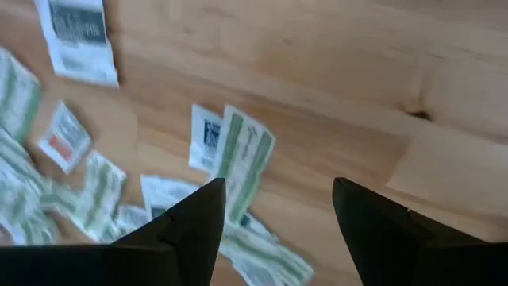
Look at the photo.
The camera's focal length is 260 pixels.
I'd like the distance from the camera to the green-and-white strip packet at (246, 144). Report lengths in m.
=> ~0.168 meters.
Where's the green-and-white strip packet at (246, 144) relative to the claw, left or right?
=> Left.
